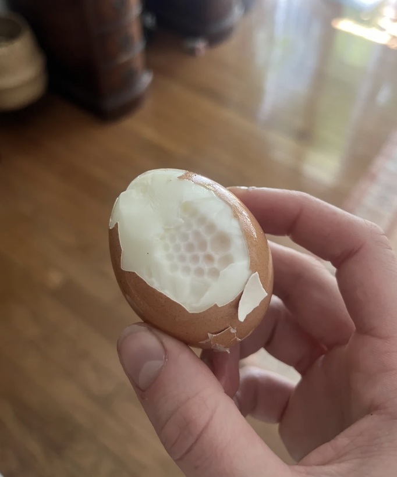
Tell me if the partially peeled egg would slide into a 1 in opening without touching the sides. nope
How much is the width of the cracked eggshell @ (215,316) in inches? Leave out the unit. 1.7
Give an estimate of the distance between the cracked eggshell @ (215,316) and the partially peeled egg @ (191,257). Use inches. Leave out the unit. 0.7
